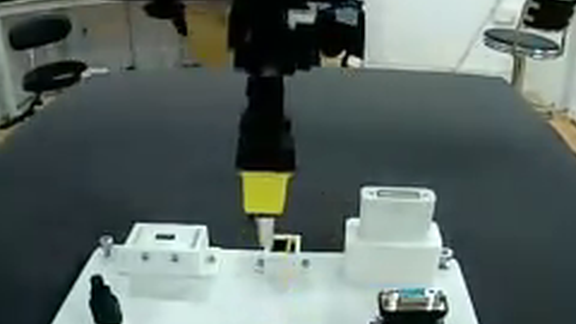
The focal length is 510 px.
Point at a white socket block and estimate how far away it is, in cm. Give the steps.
Position in the image: (397, 214)
Opposite edges: (361, 214), (433, 214)
Span in pixels = 433 - 361 = 72 px
Real span ~ 4.4 cm
Depth = focal length * real span / span in pixels = 510 * 4.4 / 72 = 31.2 cm
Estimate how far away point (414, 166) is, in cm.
47.3
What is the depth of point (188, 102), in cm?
65.3
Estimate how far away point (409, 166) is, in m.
0.473
